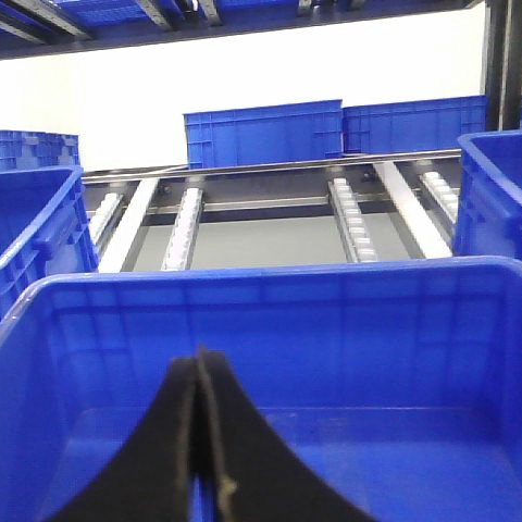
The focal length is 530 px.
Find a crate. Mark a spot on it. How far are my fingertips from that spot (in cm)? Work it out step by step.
Where the fingertips would meet: at (197, 394), depth ≈ 11.7 cm
Crate: at (300, 131), depth ≈ 131.4 cm
Ahead = object depth − fingertip depth = 131.4 − 11.7 = 119.7 cm
Right of the fingertips ≈ 26.1 cm
Down from the fingertips ≈ -32.4 cm
Total distance = √(ahead² + right² + down²) = √(119.7² + 26.1² + (-32.4)²) = 126.7 cm
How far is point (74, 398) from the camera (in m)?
0.530
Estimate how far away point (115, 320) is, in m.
0.493
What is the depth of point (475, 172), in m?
0.623
